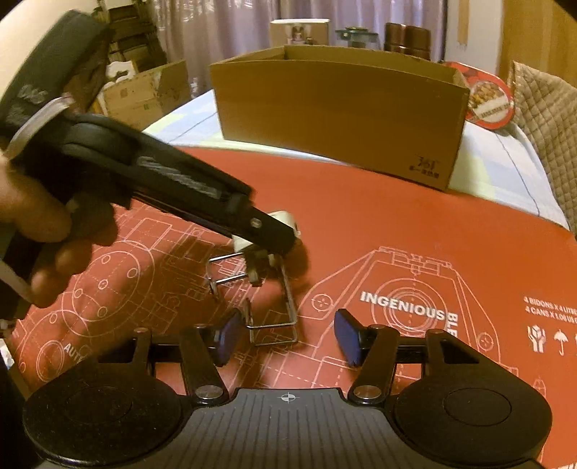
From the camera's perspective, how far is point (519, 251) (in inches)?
8.13

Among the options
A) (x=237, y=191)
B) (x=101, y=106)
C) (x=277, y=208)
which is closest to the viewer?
(x=237, y=191)

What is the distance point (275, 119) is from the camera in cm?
32.6

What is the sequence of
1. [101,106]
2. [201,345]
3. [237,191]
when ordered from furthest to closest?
[101,106] > [237,191] > [201,345]

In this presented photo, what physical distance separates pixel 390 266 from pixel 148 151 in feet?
0.62

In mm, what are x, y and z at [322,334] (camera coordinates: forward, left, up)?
(174, -23, -57)

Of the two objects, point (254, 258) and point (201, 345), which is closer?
point (201, 345)

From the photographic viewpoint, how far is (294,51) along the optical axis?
1.368 feet

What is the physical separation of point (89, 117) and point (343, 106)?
10.33 inches

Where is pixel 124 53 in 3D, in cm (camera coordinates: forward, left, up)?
(116.2, 106.7, 128.6)

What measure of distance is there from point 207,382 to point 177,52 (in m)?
2.10

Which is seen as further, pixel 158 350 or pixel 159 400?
pixel 158 350

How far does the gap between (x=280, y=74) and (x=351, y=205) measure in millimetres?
179

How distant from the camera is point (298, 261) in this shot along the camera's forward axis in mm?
221

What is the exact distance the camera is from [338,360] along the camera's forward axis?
0.526 feet

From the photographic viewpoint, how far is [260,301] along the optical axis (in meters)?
0.20

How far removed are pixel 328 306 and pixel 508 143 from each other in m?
0.54

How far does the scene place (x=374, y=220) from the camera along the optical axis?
0.25m

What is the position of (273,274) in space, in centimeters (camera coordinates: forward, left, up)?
(21.2, 1.2, -1.9)

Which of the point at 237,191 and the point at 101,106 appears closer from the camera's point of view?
the point at 237,191

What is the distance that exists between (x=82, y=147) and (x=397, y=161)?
0.985 ft

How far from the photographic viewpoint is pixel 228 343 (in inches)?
3.95

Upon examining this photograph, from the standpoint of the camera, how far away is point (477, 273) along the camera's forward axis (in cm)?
19.6
